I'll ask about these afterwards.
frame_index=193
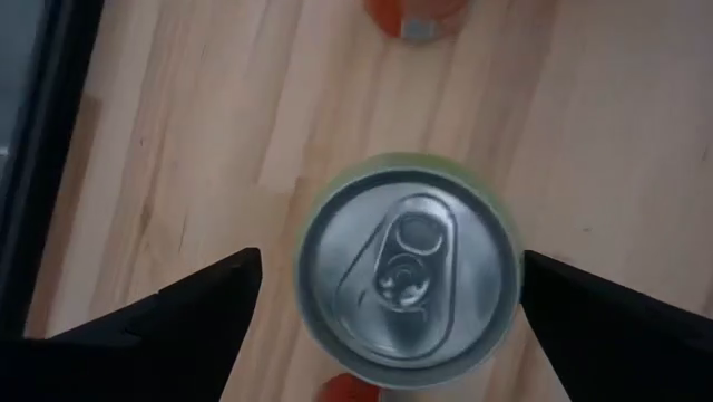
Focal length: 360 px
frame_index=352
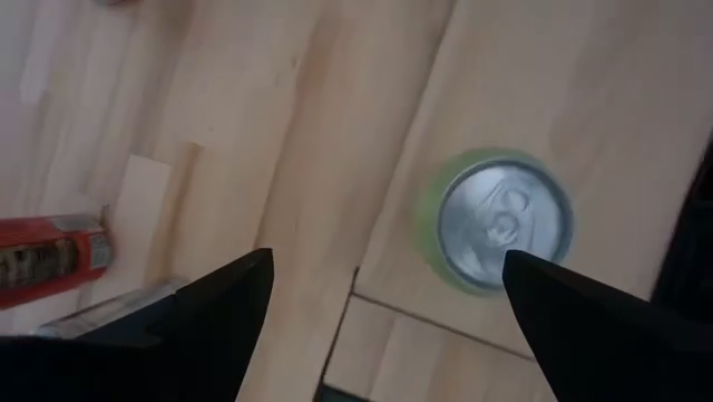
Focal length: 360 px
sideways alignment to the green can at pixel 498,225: right 4.4 cm
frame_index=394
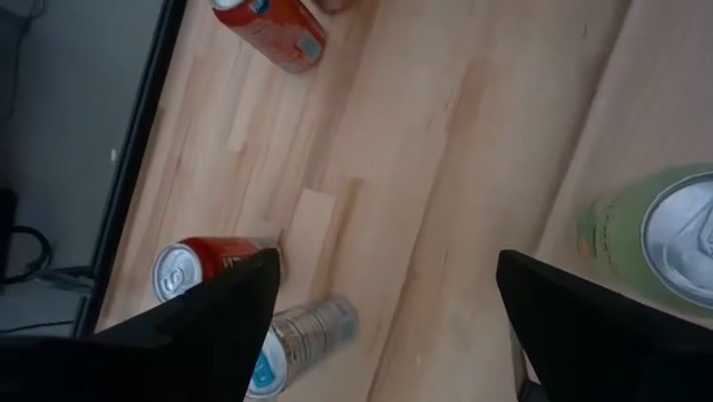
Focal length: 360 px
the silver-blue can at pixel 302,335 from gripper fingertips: 18.2 cm
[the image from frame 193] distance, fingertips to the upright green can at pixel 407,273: 2.5 cm
